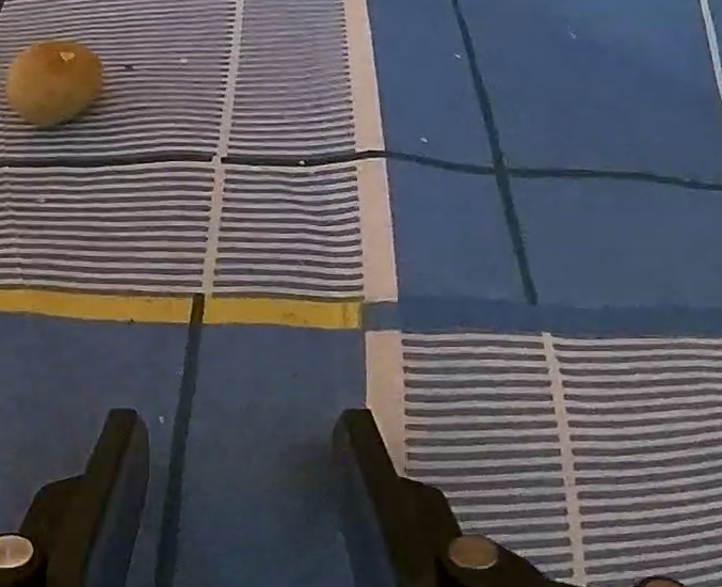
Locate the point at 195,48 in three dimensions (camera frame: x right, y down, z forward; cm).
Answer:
(-5.2, -7.9, 19.7)

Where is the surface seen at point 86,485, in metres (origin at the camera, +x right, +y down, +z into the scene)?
(-0.040, 0.029, 0.088)

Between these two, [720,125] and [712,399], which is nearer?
[712,399]

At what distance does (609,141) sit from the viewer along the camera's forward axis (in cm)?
18.6

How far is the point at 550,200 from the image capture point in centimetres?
17.1

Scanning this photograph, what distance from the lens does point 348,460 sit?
0.10 m

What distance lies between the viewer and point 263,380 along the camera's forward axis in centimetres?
13.7

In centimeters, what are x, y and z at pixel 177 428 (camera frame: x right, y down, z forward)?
(-3.7, 2.8, 12.9)

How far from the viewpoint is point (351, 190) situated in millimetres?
167

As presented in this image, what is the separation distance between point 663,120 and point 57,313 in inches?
7.43

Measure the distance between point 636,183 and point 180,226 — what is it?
128 mm

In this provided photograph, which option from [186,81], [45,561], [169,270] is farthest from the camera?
[186,81]

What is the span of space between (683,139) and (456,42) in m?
0.08

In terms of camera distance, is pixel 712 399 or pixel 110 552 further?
pixel 712 399

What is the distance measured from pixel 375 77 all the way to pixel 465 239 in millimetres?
63

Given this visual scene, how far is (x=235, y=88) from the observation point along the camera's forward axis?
0.19m

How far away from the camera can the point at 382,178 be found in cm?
16.9

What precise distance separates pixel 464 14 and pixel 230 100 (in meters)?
0.09

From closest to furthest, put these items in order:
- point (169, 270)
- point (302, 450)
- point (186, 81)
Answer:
point (302, 450) < point (169, 270) < point (186, 81)

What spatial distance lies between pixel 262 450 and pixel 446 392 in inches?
1.59

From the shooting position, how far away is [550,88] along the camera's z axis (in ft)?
0.64

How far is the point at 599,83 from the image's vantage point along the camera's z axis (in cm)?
20.0
